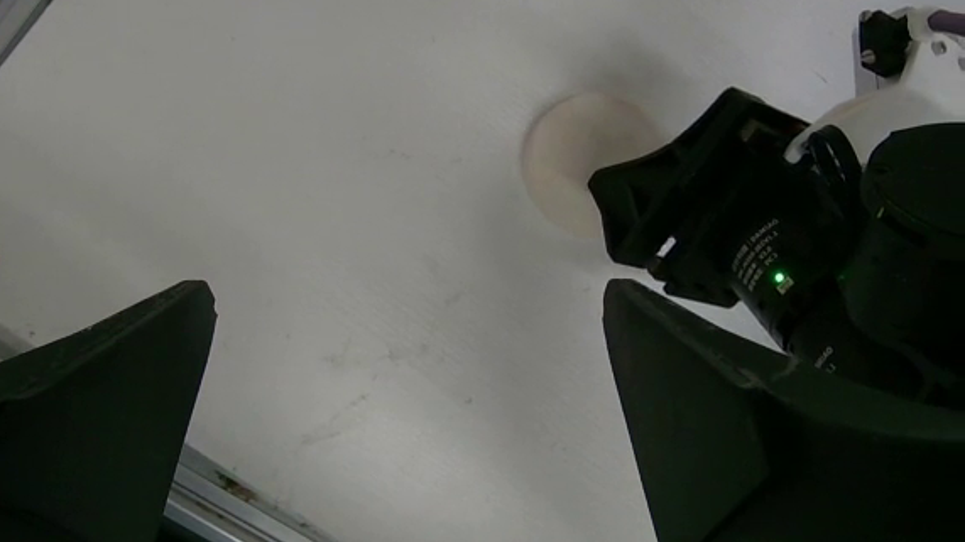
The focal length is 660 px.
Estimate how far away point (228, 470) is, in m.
0.388
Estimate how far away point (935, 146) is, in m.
0.199
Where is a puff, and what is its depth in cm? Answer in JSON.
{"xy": [578, 152], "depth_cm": 40.2}
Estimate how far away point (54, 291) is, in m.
0.367
